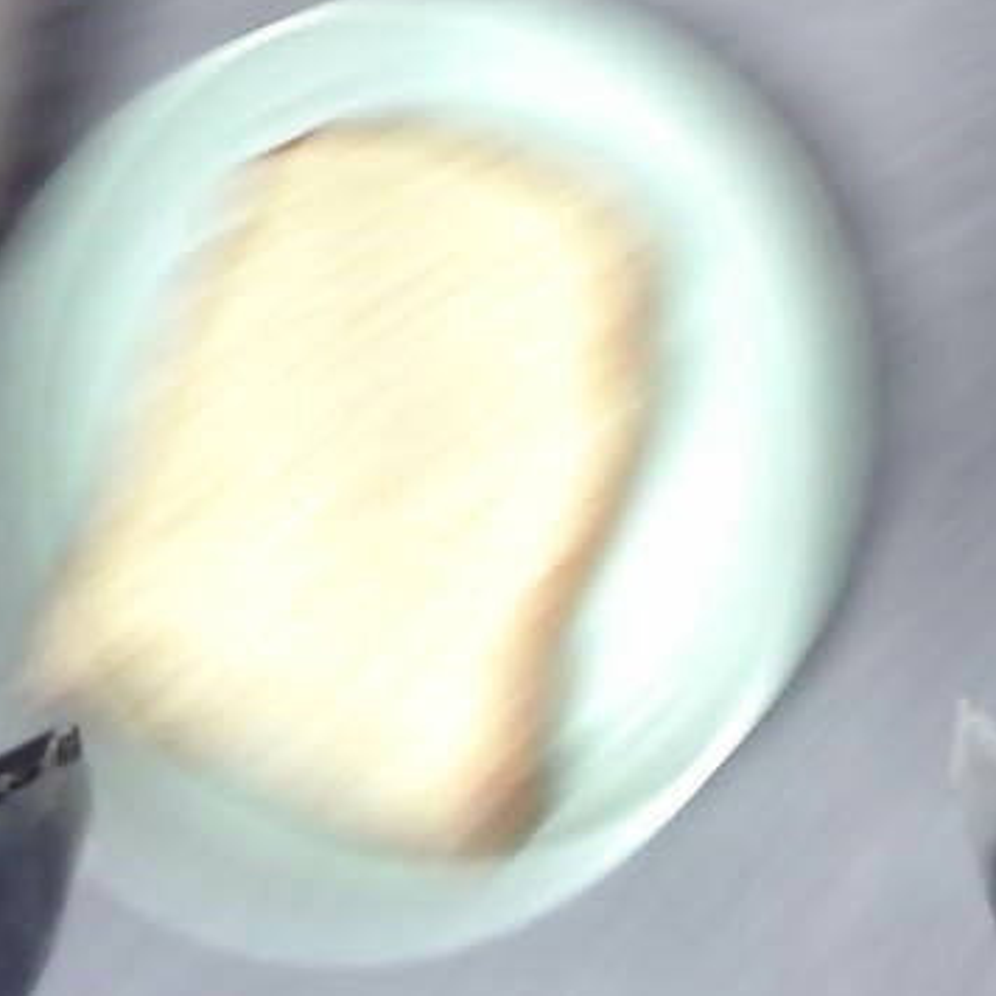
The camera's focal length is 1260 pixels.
Quick one: lateral offset from the jaws to the mint-green plate seen at x=723, y=563, in m? Reply in plain English. Maybe 0.038 m right.
How far is the bread seen at x=325, y=574 from the end effector fingertips, in m? Reply in plain English. My estimate: 0.136 m.
The mint-green plate seen at x=723, y=563: how far in front of the fingers, along the direction the hand points, in m? Reply in plain English. 0.117 m along the approach axis.
